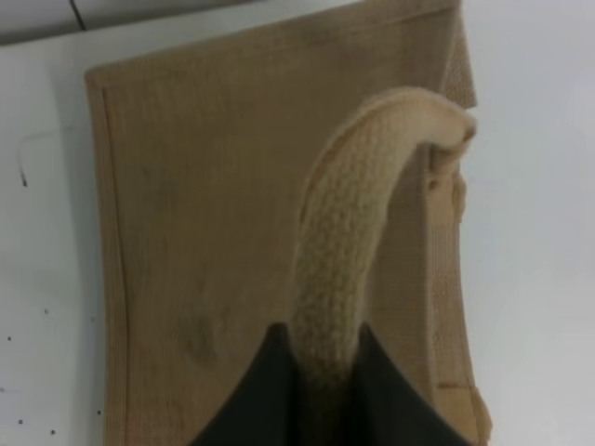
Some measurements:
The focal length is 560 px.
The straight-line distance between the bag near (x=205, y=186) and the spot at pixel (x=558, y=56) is 31 cm.
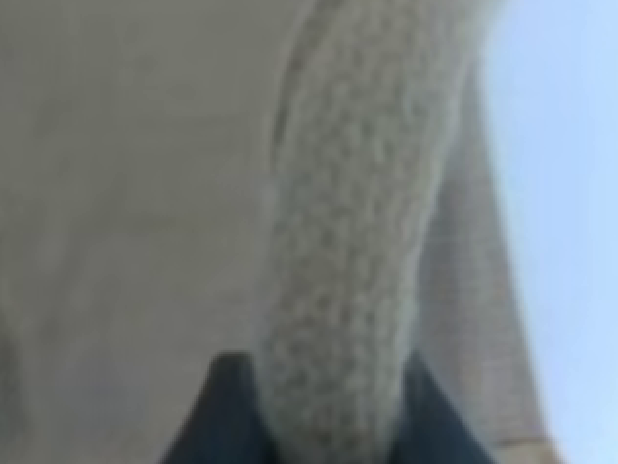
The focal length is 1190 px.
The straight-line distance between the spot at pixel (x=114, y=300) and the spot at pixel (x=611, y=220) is 16 cm.
